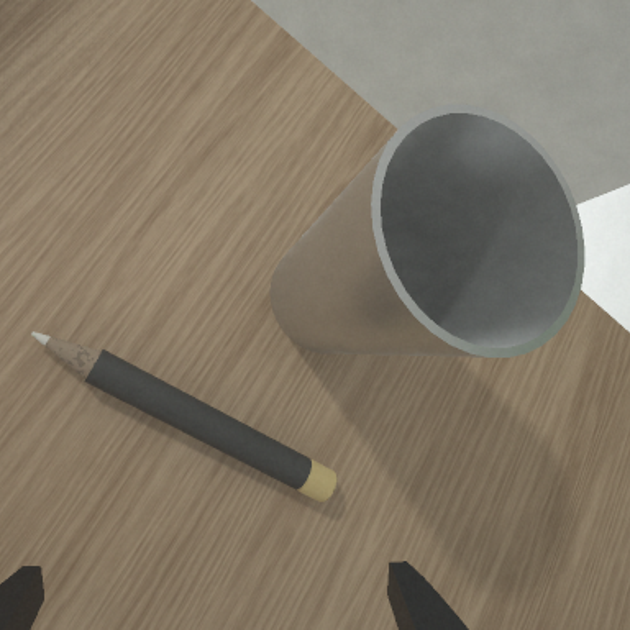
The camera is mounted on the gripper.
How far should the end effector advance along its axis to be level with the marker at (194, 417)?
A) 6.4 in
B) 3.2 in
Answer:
B
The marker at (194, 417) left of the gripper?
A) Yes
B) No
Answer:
A
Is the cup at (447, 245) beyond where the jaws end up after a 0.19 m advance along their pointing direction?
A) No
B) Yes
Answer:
A
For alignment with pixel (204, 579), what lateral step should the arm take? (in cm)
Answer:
1.0 cm left.
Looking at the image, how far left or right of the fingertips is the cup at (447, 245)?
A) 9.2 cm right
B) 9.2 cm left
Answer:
A
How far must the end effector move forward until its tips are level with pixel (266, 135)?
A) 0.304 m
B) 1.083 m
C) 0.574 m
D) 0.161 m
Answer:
D
